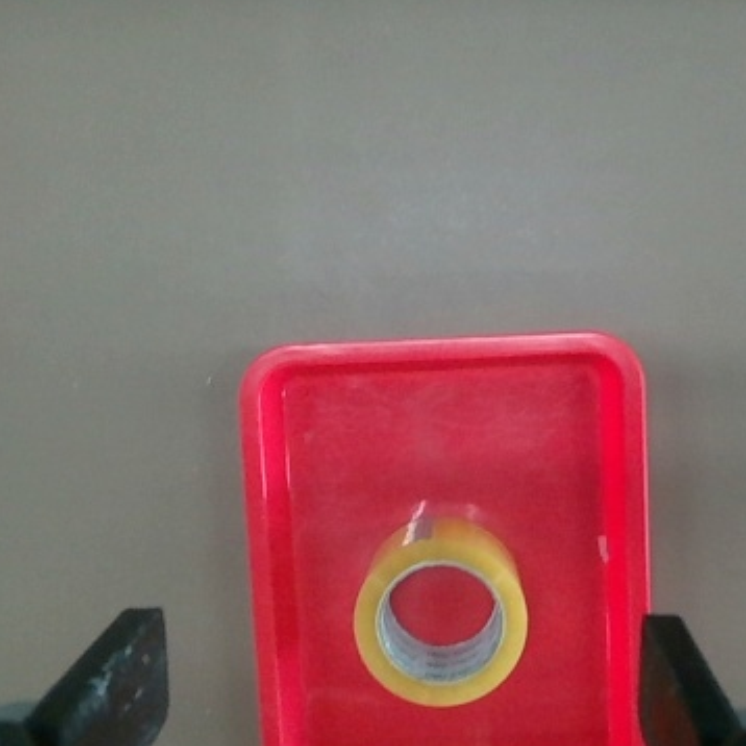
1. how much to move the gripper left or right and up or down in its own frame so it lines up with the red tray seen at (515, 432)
It's 5.0 cm to the right and 4.9 cm down.
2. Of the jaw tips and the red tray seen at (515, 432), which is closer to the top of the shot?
The red tray seen at (515, 432) is closer to the top edge than the jaw tips.
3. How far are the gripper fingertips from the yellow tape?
About 39.6 cm from the yellow tape.
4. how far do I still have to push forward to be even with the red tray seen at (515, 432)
About 39.0 cm, forward only.
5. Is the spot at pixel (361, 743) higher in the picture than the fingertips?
No.
